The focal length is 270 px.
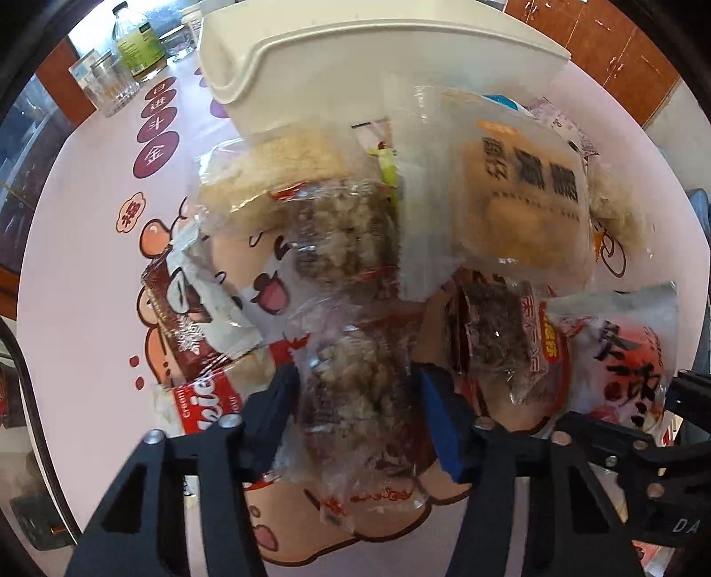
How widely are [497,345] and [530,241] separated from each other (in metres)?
0.048

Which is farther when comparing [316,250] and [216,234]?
[216,234]

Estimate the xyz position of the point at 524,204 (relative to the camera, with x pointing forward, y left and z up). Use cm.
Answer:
(8.7, -6.7, 3.8)

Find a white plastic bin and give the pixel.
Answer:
(355,58)

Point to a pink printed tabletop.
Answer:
(89,266)

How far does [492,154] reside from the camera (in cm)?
8.4

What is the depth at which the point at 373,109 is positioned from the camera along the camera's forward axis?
6.08 inches

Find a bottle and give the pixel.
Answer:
(133,40)

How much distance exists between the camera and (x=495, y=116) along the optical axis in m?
0.084

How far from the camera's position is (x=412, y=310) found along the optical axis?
0.122 m

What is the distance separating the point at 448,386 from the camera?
0.308 feet

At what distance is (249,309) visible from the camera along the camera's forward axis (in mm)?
136

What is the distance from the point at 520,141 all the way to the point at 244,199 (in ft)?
0.425

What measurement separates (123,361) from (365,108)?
23.3 centimetres

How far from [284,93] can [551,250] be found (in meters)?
0.158

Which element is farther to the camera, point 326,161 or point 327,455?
point 326,161

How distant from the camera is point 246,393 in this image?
11.1 centimetres

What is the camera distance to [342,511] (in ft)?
0.352

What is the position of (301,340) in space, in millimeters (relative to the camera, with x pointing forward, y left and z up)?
(122, 24, -18)

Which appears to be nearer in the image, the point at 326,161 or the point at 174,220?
the point at 326,161
